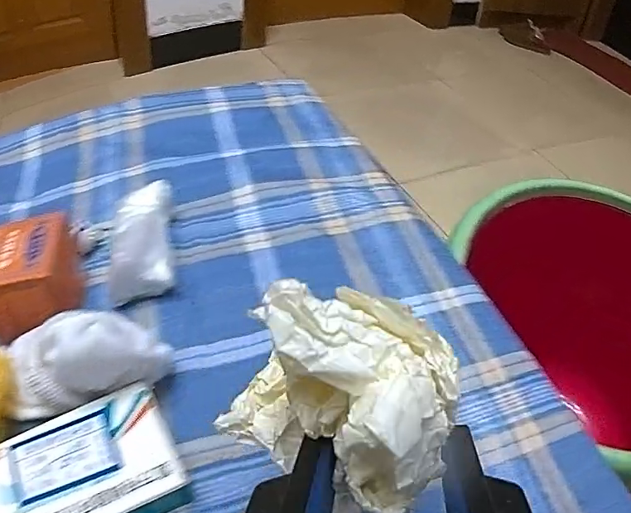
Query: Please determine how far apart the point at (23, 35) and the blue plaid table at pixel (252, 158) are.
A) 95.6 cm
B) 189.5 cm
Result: B)
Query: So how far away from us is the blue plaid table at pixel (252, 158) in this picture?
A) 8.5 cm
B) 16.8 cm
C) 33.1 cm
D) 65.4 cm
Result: C)
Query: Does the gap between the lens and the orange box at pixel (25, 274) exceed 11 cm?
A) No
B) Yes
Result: B)
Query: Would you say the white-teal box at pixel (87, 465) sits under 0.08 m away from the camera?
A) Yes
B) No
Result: B)
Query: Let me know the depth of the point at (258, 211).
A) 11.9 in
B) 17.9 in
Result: A)
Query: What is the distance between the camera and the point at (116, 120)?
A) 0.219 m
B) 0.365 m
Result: B)
